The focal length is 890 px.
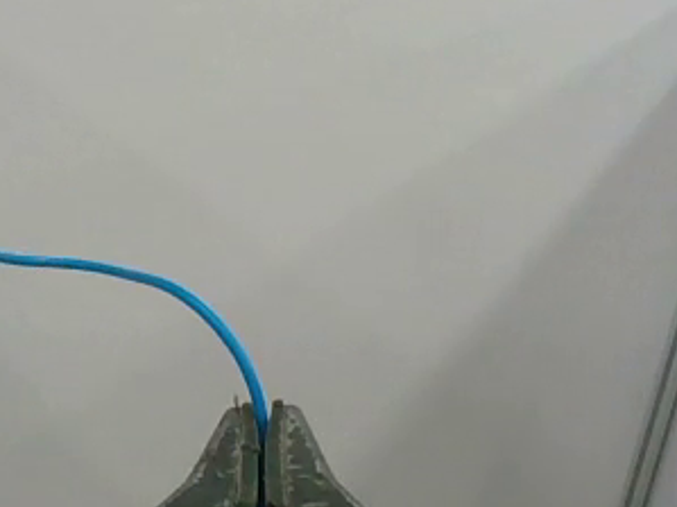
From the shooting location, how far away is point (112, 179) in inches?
30.21

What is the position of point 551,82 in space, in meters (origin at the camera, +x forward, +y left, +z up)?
(0.951, -0.219, 0.176)

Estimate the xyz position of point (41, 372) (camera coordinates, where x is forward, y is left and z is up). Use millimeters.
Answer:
(785, 270, -108)

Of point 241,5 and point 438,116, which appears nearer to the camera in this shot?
point 241,5

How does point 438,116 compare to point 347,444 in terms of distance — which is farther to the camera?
point 347,444

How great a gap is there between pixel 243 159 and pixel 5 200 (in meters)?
0.214

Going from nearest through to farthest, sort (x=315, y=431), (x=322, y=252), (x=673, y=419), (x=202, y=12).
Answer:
1. (x=202, y=12)
2. (x=322, y=252)
3. (x=315, y=431)
4. (x=673, y=419)

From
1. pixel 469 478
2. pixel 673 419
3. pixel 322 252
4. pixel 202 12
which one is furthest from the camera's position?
pixel 673 419

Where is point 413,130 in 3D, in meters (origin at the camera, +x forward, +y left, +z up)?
(0.892, -0.072, 0.120)

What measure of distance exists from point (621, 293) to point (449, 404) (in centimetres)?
25.5

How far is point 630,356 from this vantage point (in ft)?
3.687

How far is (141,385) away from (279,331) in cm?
14.7

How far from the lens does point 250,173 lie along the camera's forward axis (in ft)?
2.704

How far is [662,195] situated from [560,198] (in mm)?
151

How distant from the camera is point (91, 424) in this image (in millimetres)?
821

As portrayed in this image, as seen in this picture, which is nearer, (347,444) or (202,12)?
(202,12)

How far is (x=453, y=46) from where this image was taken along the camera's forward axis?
88.5 centimetres

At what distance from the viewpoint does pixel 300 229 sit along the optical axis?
864 mm

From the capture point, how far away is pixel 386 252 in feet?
3.004

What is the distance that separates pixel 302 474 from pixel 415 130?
0.801 m

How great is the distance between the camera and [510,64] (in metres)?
0.921

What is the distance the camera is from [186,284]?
825 millimetres

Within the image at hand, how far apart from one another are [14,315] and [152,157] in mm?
185
